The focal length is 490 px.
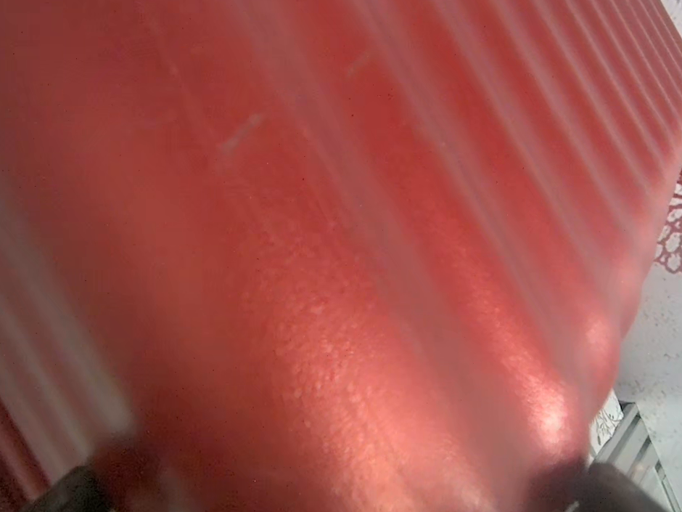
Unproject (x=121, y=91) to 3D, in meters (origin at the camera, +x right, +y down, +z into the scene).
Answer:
(-0.031, -0.022, 0.067)

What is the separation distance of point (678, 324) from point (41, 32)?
2.342 feet

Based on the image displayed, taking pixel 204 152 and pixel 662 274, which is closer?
pixel 204 152

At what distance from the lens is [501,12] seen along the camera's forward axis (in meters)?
0.114

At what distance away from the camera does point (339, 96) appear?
0.080 metres

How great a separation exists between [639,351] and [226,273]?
28.01 inches

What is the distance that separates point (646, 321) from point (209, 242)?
0.697 m

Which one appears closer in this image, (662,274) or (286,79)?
(286,79)

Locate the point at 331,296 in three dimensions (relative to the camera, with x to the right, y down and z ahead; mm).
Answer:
(-2, 6, 77)

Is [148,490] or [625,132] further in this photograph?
[625,132]

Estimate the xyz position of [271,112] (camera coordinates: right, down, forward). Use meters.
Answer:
(-0.011, -0.021, 0.074)

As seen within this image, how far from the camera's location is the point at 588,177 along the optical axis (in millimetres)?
121

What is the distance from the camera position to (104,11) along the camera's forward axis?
0.218ft

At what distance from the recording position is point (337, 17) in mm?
82

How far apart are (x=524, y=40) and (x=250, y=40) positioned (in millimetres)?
77

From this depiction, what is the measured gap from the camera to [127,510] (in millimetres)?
89

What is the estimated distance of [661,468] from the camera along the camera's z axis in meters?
0.647

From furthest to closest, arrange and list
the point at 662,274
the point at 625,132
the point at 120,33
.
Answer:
the point at 662,274 → the point at 625,132 → the point at 120,33

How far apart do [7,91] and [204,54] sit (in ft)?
0.088

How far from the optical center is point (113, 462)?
0.084 m

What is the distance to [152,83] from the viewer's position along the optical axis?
0.068 m

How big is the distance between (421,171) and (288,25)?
0.107ft

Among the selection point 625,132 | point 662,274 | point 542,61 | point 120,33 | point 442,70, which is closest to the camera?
point 120,33
